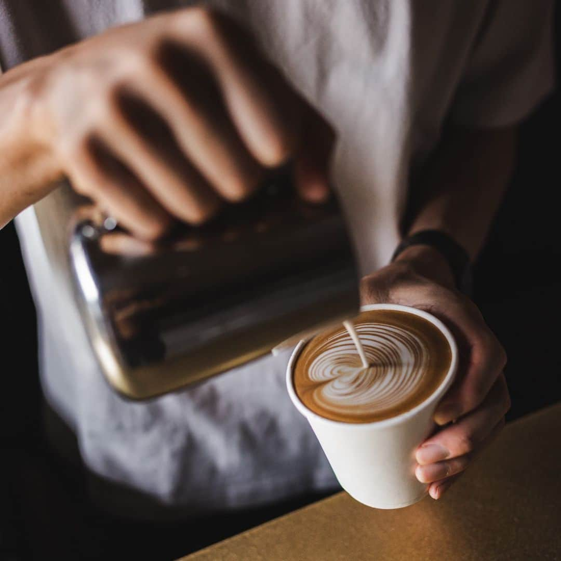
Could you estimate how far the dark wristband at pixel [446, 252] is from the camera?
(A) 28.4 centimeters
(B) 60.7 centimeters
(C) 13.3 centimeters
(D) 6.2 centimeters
B

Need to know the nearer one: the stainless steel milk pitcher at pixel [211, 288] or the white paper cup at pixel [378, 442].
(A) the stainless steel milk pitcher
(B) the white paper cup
A

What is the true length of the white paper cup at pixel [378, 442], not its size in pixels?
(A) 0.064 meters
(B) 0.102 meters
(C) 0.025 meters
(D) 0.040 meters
B

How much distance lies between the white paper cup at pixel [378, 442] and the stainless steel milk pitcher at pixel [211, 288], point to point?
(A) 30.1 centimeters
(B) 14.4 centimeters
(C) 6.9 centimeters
B

